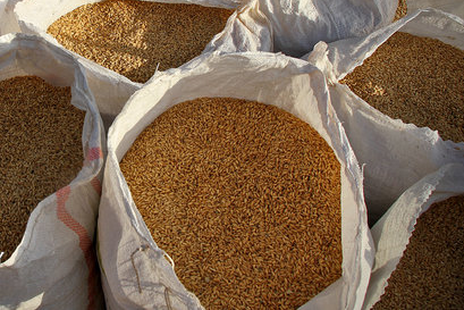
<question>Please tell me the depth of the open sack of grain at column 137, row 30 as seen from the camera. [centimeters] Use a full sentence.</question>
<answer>Relative to the camera, the open sack of grain at column 137, row 30 sits at a depth of 154.7 cm.</answer>
